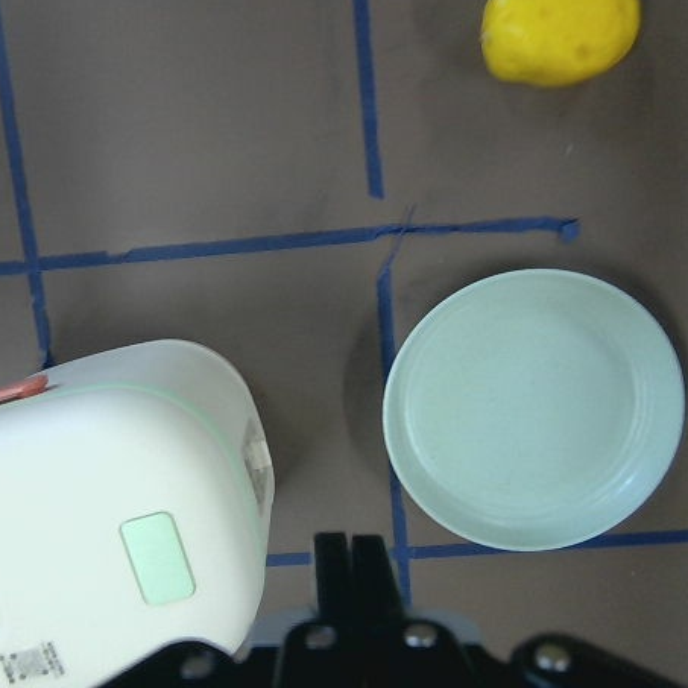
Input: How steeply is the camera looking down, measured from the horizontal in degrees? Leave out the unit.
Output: 77
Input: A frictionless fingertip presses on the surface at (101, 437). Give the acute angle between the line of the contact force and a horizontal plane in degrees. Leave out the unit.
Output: 66
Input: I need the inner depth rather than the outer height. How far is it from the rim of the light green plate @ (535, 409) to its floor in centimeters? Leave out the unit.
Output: 1.5
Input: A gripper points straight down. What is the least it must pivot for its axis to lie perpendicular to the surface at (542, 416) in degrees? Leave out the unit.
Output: 0
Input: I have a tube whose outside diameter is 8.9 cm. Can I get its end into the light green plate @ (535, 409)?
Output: yep
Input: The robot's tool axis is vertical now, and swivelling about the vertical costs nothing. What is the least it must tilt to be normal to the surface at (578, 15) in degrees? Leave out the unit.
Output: 7
